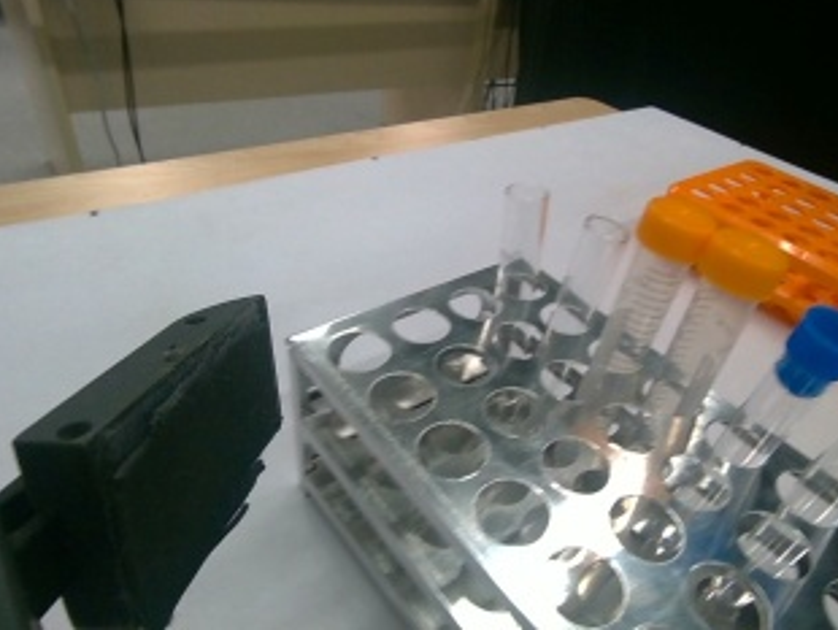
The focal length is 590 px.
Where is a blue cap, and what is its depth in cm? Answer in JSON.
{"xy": [825, 344], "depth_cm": 13.3}
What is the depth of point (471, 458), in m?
0.15
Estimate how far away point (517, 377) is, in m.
0.18
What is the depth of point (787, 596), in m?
0.14
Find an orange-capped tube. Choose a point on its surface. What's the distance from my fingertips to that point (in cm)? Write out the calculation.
Where the fingertips would meet: at (555, 338), depth ≈ 11.2 cm
Orange-capped tube: at (677, 231), depth ≈ 16.1 cm
Ahead = object depth - fingertip depth = 16.1 - 11.2 = 4.9 cm
Right of the fingertips ≈ 3.8 cm
Down from the fingertips ≈ -2.7 cm
Distance = √(ahead² + right² + down²) = √(4.9² + 3.8² + (-2.7)²) = 6.8 cm
